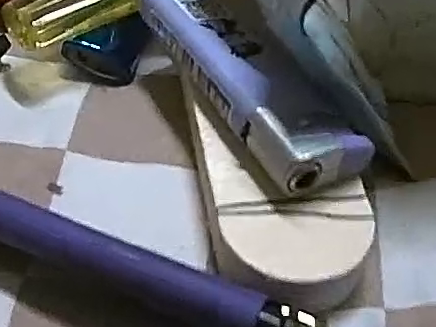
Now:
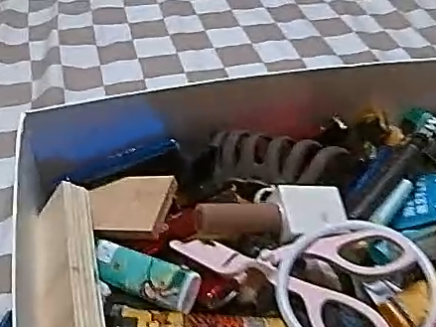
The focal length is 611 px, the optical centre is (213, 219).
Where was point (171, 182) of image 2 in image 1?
out of view
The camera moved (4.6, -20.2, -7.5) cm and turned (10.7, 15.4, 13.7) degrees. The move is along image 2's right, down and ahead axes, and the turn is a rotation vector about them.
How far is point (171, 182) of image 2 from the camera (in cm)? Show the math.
Same point in image 1: out of view, so can't triangulate
Depth ≈ 35.6 cm
